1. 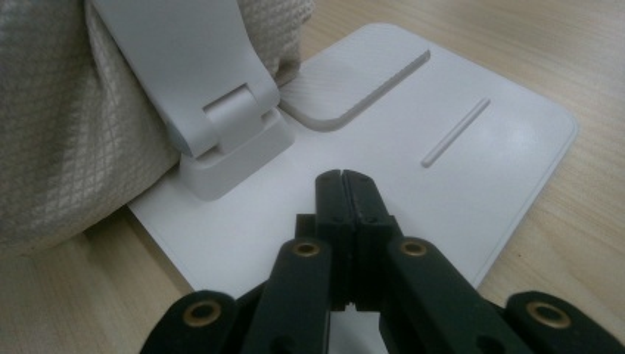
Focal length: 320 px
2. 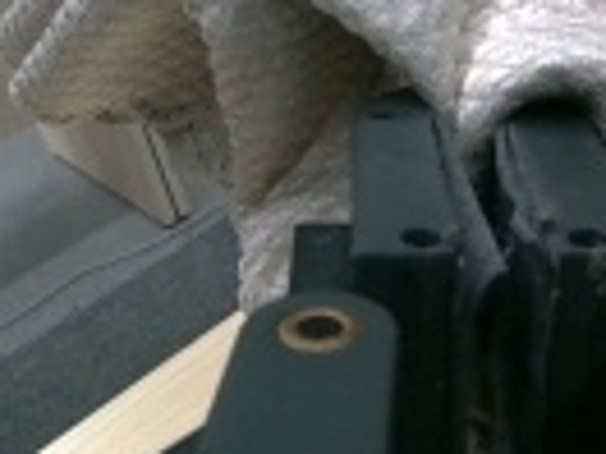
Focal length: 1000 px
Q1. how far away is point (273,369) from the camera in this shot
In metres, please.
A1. 0.068 m

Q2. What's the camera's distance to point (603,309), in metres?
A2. 0.076 m

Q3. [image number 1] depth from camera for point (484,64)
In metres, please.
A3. 0.196 m

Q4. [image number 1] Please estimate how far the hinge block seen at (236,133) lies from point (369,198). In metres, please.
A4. 0.052 m

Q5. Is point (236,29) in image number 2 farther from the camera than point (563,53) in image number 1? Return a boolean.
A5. False

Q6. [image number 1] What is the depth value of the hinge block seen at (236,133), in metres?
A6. 0.109 m

